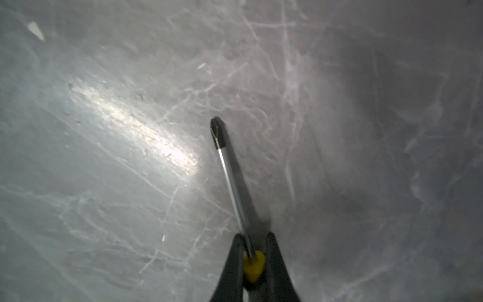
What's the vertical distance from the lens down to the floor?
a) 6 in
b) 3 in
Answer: b) 3 in
